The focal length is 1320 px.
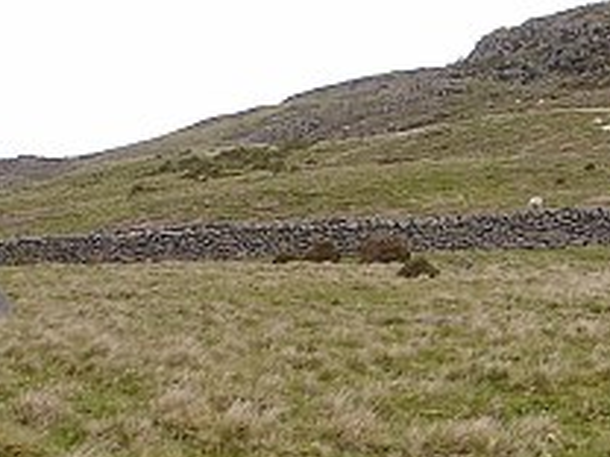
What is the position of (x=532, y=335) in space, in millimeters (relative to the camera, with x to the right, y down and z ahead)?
(4848, 2282, 27873)

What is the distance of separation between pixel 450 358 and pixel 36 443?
9706 mm

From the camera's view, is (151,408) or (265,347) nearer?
(151,408)

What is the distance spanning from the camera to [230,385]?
72.9ft

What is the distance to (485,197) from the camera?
233ft

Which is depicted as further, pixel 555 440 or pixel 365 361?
pixel 365 361

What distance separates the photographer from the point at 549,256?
5059cm

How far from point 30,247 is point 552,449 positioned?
2072 inches

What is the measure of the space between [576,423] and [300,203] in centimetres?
5872

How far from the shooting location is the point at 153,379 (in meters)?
23.3

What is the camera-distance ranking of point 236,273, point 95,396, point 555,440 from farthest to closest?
point 236,273, point 95,396, point 555,440

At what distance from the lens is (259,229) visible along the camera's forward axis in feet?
195

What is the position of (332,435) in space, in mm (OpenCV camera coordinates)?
(404, 2948, 18796)

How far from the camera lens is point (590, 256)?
49.7 metres

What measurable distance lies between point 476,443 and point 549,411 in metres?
3.01

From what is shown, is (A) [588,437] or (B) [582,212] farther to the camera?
(B) [582,212]

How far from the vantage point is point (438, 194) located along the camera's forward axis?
74593 millimetres

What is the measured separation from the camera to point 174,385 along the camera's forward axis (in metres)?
22.4

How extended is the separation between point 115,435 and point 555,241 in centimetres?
3685

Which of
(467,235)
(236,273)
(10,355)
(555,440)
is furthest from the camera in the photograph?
(467,235)

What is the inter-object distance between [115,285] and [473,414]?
24.9m

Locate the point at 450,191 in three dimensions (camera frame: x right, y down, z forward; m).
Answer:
(8.31, -2.09, 75.17)

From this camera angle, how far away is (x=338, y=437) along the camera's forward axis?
1855 centimetres
